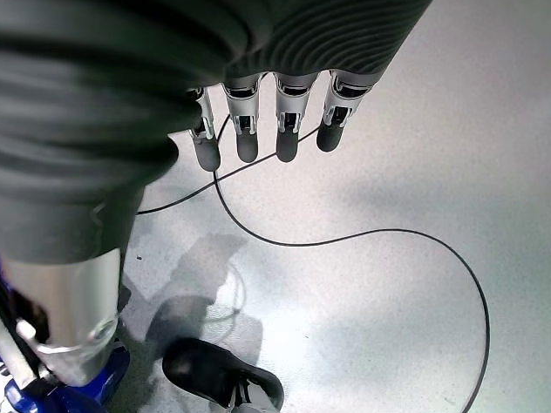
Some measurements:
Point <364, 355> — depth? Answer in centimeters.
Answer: About 50.1 centimeters from the camera.
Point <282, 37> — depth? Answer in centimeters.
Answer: About 6.7 centimeters from the camera.
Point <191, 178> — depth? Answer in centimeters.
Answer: About 54.5 centimeters from the camera.
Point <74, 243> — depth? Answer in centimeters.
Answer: About 4.8 centimeters from the camera.
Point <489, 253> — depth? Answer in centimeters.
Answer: About 60.0 centimeters from the camera.
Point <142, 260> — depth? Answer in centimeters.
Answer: About 48.2 centimeters from the camera.
